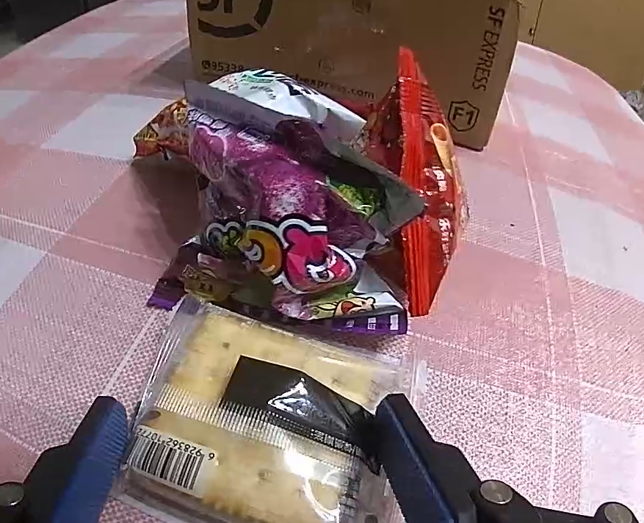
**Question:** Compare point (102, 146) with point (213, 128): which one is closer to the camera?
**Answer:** point (213, 128)

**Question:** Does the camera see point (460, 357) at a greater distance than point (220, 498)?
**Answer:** yes

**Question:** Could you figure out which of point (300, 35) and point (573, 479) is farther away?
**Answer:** point (300, 35)

